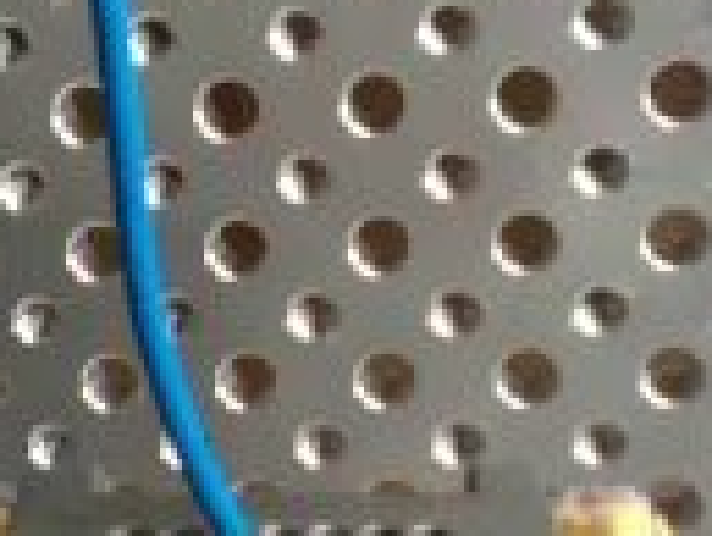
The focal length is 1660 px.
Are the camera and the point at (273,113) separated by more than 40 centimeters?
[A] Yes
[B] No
[B]
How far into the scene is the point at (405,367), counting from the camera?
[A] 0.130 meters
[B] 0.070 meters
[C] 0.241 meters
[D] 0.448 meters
[C]
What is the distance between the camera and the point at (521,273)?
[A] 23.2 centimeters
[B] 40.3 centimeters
[A]
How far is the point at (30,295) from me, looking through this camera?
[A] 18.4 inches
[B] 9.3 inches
[B]
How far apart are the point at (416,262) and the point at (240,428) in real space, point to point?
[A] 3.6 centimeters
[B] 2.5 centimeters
[A]
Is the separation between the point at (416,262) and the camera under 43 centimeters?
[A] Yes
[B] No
[A]
